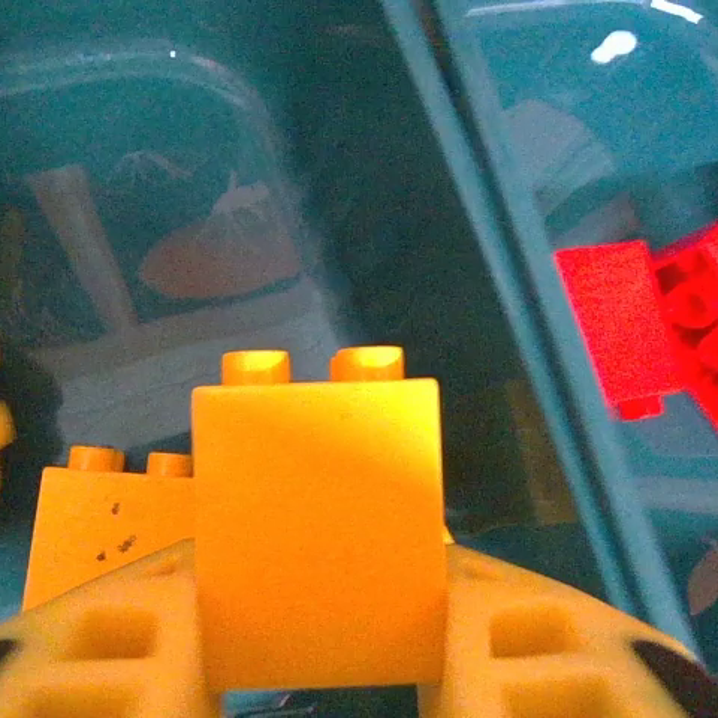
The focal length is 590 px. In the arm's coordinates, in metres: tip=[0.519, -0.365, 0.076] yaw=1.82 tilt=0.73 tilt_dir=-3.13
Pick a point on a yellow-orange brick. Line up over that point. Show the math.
Yellow-orange brick: at (317, 509)
Going straight down, the gripper lands at: (311, 577)
Offset right in the picture ≈ -0.004 m
Offset up in the picture ≈ 0.010 m
Picture right, in the arm's axes = (cos(yaw), sin(yaw)) = (cos(1.82), sin(1.82)) = (-0.247, 0.969)
Picture up, in the arm's axes = (-sin(yaw), cos(yaw)) = (-0.969, -0.247)
Move = offset right * picture right + offset up * picture up = -0.004 * (-0.247, 0.969) + 0.010 * (-0.969, -0.247) = (-0.009, -0.006) m
Target = tip + move = (0.519, -0.365) + (-0.009, -0.006) = (0.510, -0.371) m
Length of the move = sqrt((-0.009)^2 + (-0.006)^2) = 0.011 m
Lined up before the move (within 0.02 m)? 0.011 < 0.02, so yes
